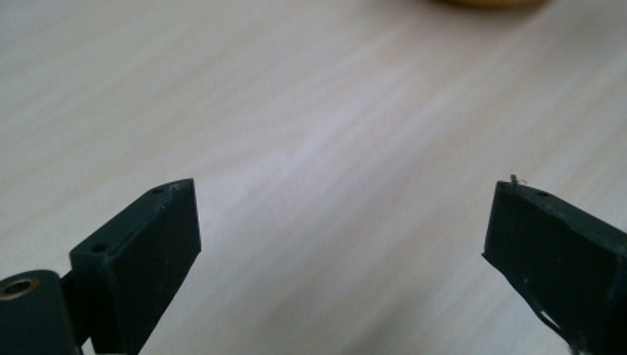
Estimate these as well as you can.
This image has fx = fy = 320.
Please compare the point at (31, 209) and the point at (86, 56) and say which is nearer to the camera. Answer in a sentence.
The point at (31, 209) is the nearer one.
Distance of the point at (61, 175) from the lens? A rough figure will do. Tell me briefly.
Estimated at 168 mm.
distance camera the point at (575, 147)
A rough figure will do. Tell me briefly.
Around 159 mm.
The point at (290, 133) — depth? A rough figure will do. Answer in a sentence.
The camera is 173 mm from the point at (290, 133).
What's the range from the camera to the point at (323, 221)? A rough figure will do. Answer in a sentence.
It's roughly 148 mm from the lens.
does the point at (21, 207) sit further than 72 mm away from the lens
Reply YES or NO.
YES
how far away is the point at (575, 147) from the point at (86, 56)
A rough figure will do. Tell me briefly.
roughly 297 mm
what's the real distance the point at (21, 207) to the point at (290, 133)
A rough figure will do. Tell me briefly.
~141 mm
